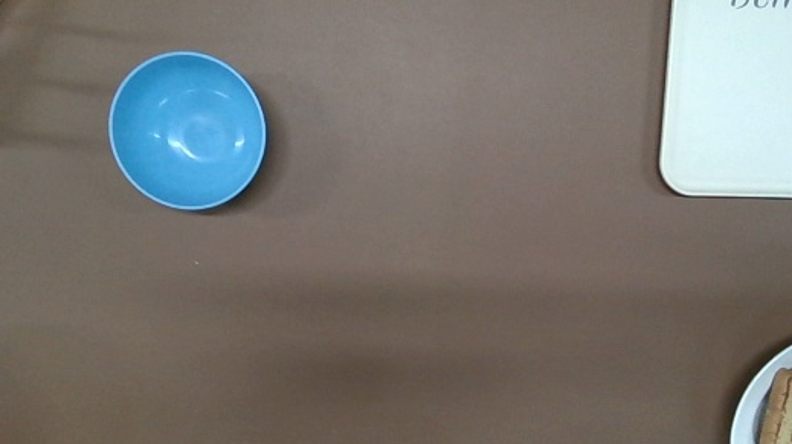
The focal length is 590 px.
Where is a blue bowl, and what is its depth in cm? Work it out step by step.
Location: (186, 131)
Endpoints: (109, 131), (266, 131)
Span in pixels = 266 - 109 = 157 px
Actual span ≈ 13.4 cm
Distance from the camera = focal length * actual span / span in pixels = 590 * 13.4 / 157 = 50.4 cm
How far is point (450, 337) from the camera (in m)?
0.594
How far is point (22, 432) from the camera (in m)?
0.595
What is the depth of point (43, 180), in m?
0.560
